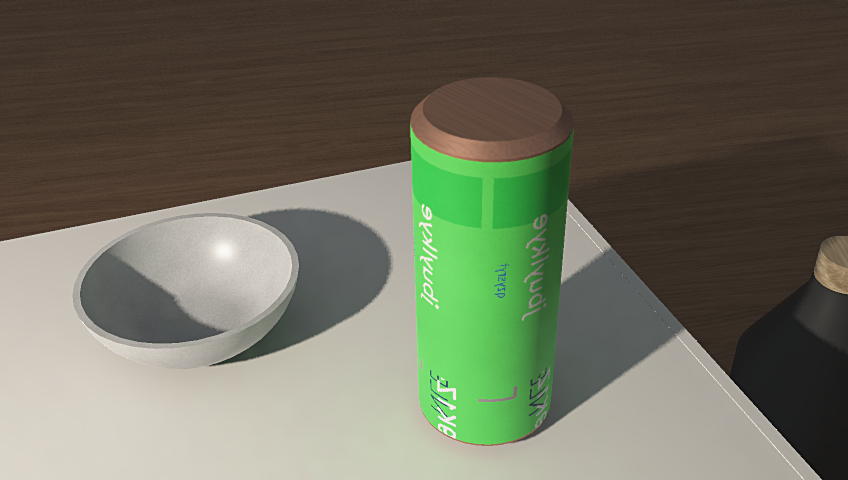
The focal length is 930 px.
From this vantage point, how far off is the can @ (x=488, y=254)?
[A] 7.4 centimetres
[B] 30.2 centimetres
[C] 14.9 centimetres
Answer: [B]
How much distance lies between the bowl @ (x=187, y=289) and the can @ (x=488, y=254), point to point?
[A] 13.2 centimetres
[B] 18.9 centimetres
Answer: [B]
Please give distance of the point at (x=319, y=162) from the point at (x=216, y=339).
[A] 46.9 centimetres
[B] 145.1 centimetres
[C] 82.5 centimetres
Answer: [C]
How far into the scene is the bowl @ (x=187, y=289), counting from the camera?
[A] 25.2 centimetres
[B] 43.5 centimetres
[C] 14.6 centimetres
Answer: [B]
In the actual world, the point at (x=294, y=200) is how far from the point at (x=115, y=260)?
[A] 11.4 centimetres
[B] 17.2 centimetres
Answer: [A]
